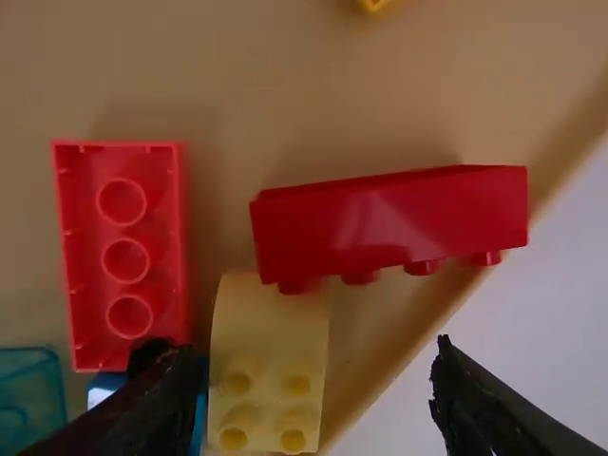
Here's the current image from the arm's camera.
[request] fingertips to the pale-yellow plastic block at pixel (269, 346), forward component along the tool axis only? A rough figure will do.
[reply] The fingertips would draw level with the pale-yellow plastic block at pixel (269, 346) after a forward move of 5 mm.
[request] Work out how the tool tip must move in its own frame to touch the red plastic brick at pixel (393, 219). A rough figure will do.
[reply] The move that takes the tool tip to the red plastic brick at pixel (393, 219), in its own frame, is 19 mm to the right, 36 mm up and 10 mm forward.
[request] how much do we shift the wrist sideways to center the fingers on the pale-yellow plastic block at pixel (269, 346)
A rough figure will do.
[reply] To be in line with the pale-yellow plastic block at pixel (269, 346), the fingertips should slide 12 mm to the left.
